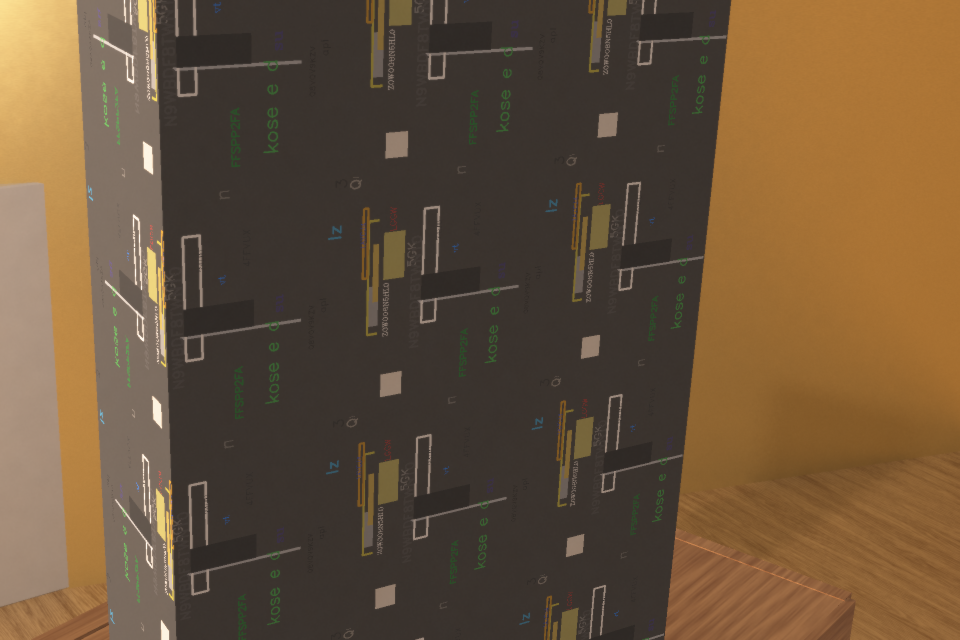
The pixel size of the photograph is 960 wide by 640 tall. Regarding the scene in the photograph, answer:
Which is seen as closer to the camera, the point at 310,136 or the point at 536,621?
the point at 310,136

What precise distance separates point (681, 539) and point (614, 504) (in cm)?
19.3

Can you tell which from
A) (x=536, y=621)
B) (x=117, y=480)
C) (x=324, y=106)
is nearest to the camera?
(x=324, y=106)

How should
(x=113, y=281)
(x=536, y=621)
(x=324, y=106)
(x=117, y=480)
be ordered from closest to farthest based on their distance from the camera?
(x=324, y=106) < (x=113, y=281) < (x=117, y=480) < (x=536, y=621)

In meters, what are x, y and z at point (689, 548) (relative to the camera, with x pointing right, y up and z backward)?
(0.092, -0.100, -0.627)

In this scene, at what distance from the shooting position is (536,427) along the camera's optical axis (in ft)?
1.390

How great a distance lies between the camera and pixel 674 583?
599mm

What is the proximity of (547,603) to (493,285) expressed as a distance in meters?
0.112

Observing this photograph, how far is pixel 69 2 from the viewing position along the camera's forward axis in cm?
295.4

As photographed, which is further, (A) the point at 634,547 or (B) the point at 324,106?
(A) the point at 634,547

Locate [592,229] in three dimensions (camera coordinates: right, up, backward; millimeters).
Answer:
(32, 26, -410)

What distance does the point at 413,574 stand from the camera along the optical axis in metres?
0.417

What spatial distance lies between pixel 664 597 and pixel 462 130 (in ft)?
0.609

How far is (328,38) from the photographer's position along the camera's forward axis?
34.9cm

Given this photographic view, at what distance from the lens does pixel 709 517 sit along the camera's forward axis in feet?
12.748

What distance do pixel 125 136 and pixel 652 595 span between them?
231 millimetres

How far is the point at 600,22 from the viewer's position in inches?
15.30

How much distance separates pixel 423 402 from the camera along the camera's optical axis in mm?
399

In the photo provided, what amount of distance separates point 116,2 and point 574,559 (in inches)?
8.55

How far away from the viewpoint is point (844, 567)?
3664 millimetres

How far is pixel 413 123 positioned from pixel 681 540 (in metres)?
0.321

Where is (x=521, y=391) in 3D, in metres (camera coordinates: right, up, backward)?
(0.012, -0.021, -0.416)
